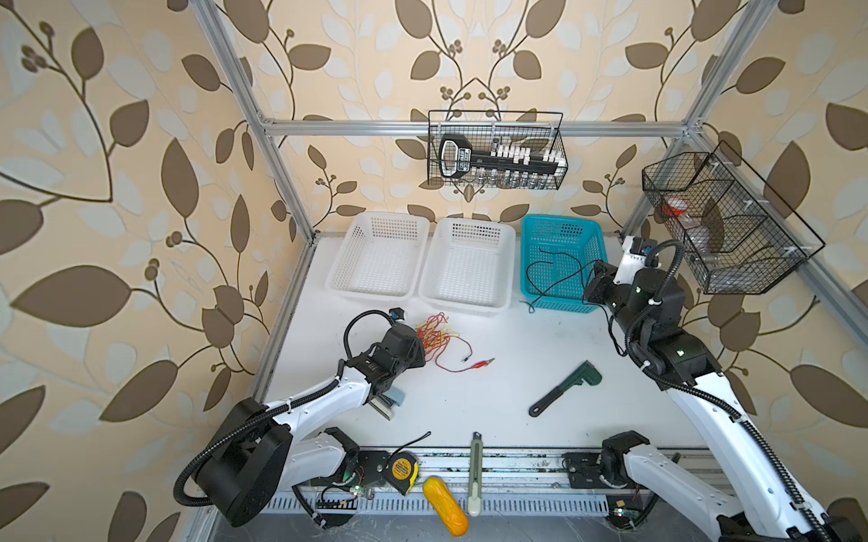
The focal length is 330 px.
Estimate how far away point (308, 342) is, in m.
0.977
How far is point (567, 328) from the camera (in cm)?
99.5
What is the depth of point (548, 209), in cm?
117.6
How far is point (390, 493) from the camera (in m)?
0.724
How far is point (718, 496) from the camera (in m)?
0.494
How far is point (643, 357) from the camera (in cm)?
49.7
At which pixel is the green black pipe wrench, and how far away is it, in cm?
(587, 371), 88.4 cm
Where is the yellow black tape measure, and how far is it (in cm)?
(401, 469), 72.4 cm
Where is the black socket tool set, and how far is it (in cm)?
(458, 158), 85.5 cm
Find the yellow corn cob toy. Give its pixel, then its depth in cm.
(444, 503), 68.1 cm
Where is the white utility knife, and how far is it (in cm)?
(476, 445), 77.9 cm
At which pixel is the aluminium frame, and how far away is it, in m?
(724, 165), 0.791 m
